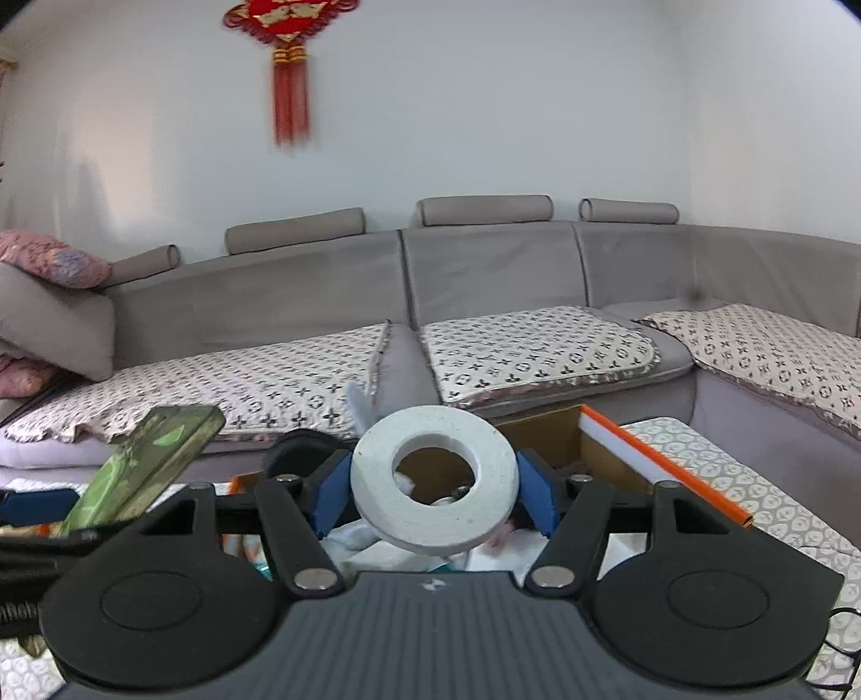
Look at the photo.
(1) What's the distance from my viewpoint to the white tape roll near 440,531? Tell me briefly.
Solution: It's 9.6 centimetres away.
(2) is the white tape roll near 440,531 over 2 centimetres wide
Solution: Yep
